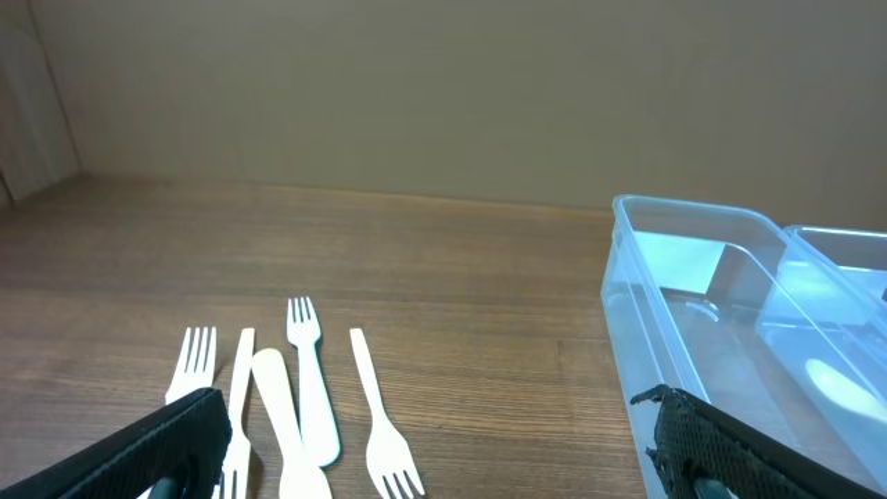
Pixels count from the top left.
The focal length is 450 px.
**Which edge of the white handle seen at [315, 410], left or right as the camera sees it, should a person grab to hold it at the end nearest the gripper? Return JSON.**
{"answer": "right"}

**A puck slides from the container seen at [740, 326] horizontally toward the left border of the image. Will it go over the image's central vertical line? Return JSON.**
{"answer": "yes"}

